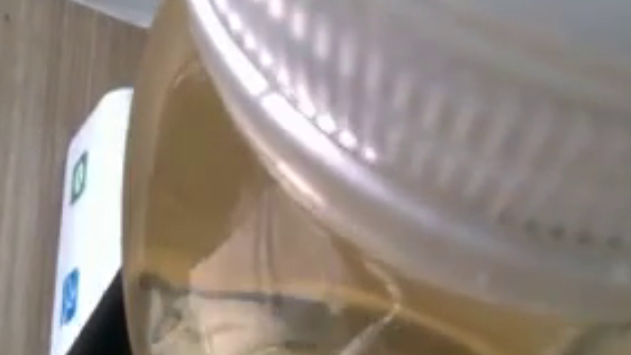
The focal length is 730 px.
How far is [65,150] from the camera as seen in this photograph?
11.96 inches

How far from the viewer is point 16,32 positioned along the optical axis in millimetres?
315

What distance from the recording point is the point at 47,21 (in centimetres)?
32.5

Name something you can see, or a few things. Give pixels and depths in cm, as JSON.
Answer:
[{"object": "scanner", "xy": [92, 255], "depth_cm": 24.6}]

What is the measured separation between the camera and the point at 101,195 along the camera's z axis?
0.252m

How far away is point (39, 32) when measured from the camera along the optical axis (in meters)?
0.320
